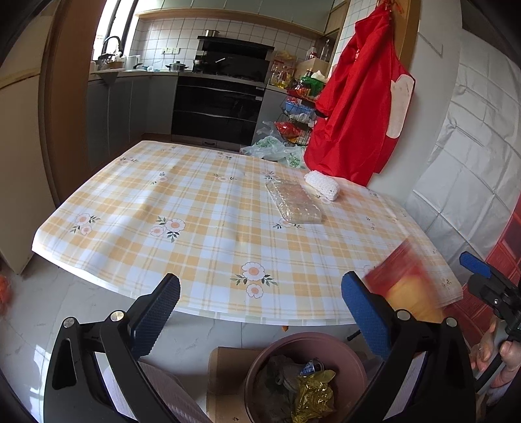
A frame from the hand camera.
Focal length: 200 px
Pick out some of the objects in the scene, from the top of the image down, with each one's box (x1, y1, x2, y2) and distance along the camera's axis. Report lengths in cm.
1. red apron: [304, 4, 414, 186]; 67.1 cm
2. cardboard box: [294, 58, 329, 79]; 131.6 cm
3. metal cooking pot: [165, 61, 187, 72]; 172.2 cm
4. black oven: [172, 74, 264, 148]; 180.2 cm
5. black wire rack: [275, 95, 317, 146]; 144.7 cm
6. clear plastic bag: [240, 122, 307, 169]; 135.8 cm
7. white crocheted item: [304, 171, 340, 201]; 60.1 cm
8. clear plastic package: [266, 180, 322, 224]; 48.6 cm
9. pink trash bin: [244, 332, 367, 423]; 31.1 cm

